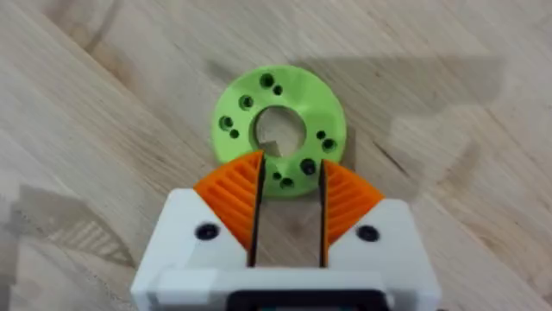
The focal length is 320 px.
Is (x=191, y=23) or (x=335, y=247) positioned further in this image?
(x=191, y=23)

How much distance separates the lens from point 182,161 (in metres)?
0.236

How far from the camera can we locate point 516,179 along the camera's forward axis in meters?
0.219

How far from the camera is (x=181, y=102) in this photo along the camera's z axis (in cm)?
23.1

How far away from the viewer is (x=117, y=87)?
0.234m

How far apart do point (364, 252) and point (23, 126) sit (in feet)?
0.878

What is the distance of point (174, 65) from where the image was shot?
0.228 metres

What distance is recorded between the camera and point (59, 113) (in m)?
0.240

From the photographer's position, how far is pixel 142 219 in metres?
0.244

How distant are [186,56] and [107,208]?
133 millimetres

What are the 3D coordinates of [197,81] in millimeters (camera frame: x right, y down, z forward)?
(-59, -50, 228)

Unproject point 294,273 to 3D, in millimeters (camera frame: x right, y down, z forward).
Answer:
(5, 41, 106)

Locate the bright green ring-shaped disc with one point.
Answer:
(279, 128)

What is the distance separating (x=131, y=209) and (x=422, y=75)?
235mm

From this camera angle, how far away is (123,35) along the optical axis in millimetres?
229

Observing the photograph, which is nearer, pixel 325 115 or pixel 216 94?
pixel 325 115

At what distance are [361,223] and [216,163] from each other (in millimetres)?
129

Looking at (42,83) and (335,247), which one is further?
(42,83)
